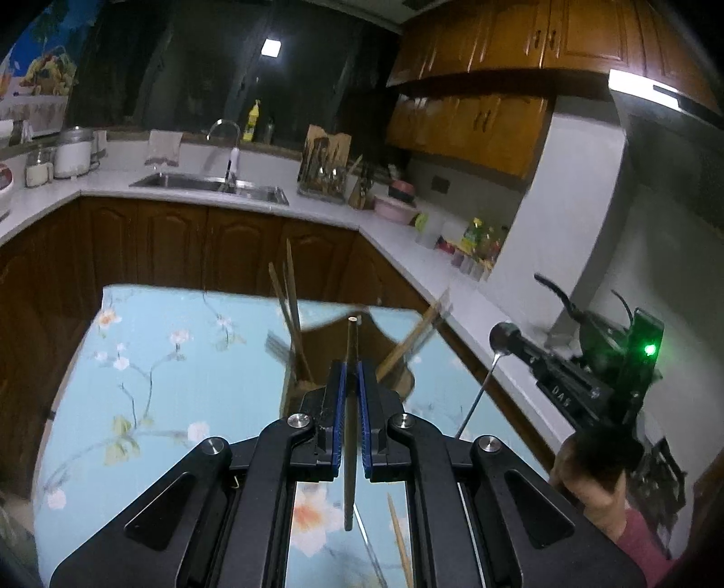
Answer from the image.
**Has the spot at pixel (x=259, y=161) got more than 0.6 meters of space between it and the camera?
[A] No
[B] Yes**
B

**Where along the depth axis is the spot at pixel (x=525, y=265), counting from the camera?
[A] 0.83 meters
[B] 1.73 meters**
A

**How far off is the spot at pixel (x=417, y=200) from whoever took this picture?
[A] 1.81 meters
[B] 1.23 meters**
A

